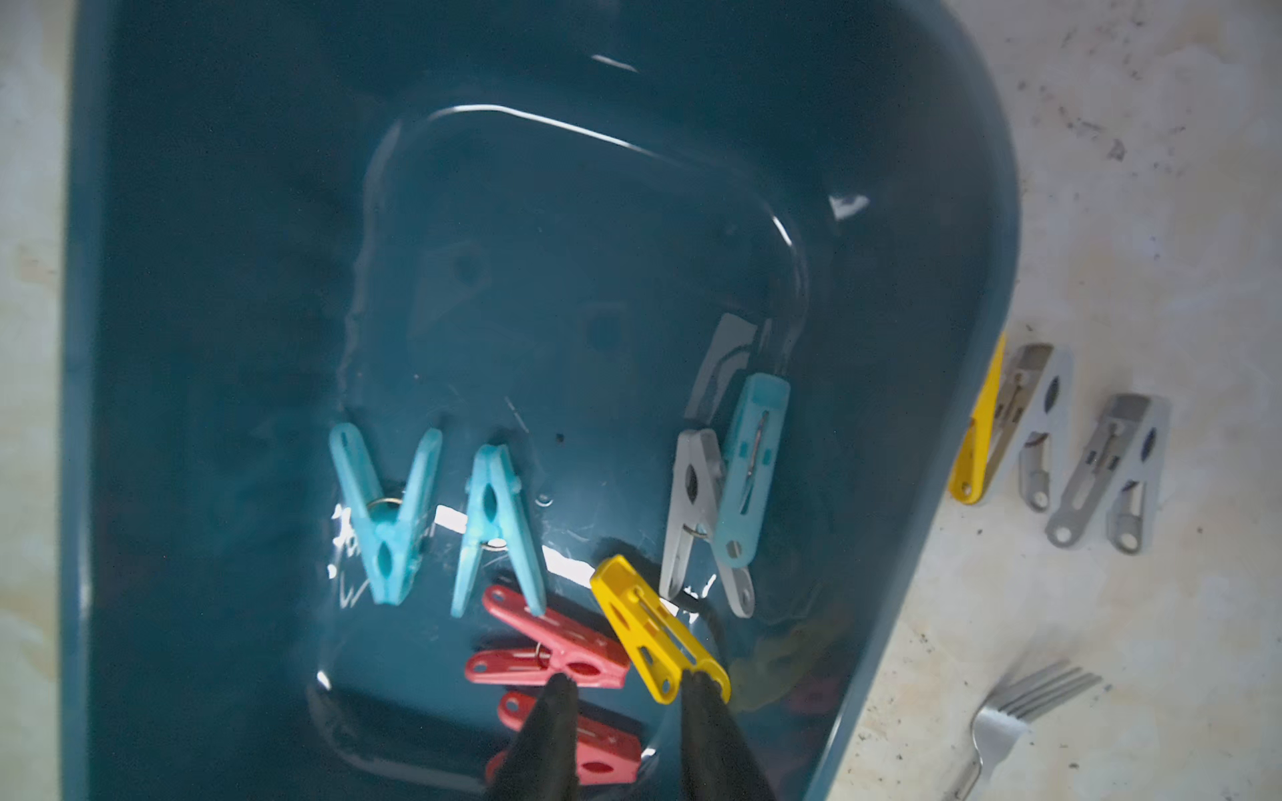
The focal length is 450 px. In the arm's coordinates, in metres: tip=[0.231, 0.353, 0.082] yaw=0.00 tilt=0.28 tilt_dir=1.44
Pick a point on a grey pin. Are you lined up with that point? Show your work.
Grey pin: at (694, 498)
Where the gripper would land: (628, 535)
Error right in the picture ≈ 0.021 m
Error up in the picture ≈ 0.016 m
Picture right, in the arm's axes = (cos(yaw), sin(yaw)) = (cos(0.00), sin(0.00)) = (1.000, 0.000)
Picture up, in the arm's axes = (-sin(yaw), cos(yaw)) = (0.000, 1.000)
Move = error right × picture right + error up × picture up = 0.021 × (1.000, 0.000) + 0.016 × (0.000, 1.000) = (0.021, 0.016) m
New position = tip + move = (0.231, 0.353) + (0.021, 0.016) = (0.252, 0.369) m
Length of the move = √(0.021² + 0.016²) = 0.026 m
Lined up (within 0.02 m)? 0.026 ≥ 0.02, so no
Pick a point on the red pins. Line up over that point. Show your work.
Red pins: at (554, 651)
Where the gripper would land: (628, 535)
Error right in the picture ≈ -0.026 m
Error up in the picture ≈ -0.035 m
Picture right, in the arm's axes = (cos(yaw), sin(yaw)) = (cos(0.00), sin(0.00)) = (1.000, 0.000)
Picture up, in the arm's axes = (-sin(yaw), cos(yaw)) = (0.000, 1.000)
Move = error right × picture right + error up × picture up = -0.026 × (1.000, 0.000) + (-0.035) × (0.000, 1.000) = (-0.026, -0.035) m
New position = tip + move = (0.231, 0.353) + (-0.026, -0.035) = (0.205, 0.318) m
Length of the move = √((-0.026)² + (-0.035)²) = 0.044 m
Lined up before moving (within 0.02 m)? 0.044 ≥ 0.02, so no
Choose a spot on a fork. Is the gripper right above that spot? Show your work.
Fork: at (1018, 699)
Where the gripper would land: (628, 535)
Error right in the picture ≈ 0.160 m
Error up in the picture ≈ -0.071 m
Picture right, in the arm's axes = (cos(yaw), sin(yaw)) = (cos(0.00), sin(0.00)) = (1.000, 0.000)
Picture up, in the arm's axes = (-sin(yaw), cos(yaw)) = (0.000, 1.000)
Move = error right × picture right + error up × picture up = 0.160 × (1.000, 0.000) + (-0.071) × (0.000, 1.000) = (0.160, -0.071) m
New position = tip + move = (0.231, 0.353) + (0.160, -0.071) = (0.391, 0.282) m
Length of the move = √(0.160² + (-0.071)²) = 0.175 m
Lined up (within 0.02 m)? 0.175 ≥ 0.02, so no
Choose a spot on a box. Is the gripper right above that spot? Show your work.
Box: at (208, 277)
Where the gripper would land: (628, 535)
Error right in the picture ≈ -0.086 m
Error up in the picture ≈ 0.076 m
Picture right, in the arm's axes = (cos(yaw), sin(yaw)) = (cos(0.00), sin(0.00)) = (1.000, 0.000)
Picture up, in the arm's axes = (-sin(yaw), cos(yaw)) = (0.000, 1.000)
Move = error right × picture right + error up × picture up = -0.086 × (1.000, 0.000) + 0.076 × (0.000, 1.000) = (-0.086, 0.076) m
New position = tip + move = (0.231, 0.353) + (-0.086, 0.076) = (0.145, 0.429) m
Length of the move = √((-0.086)² + 0.076²) = 0.115 m
Lined up (within 0.02 m)? 0.115 ≥ 0.02, so no
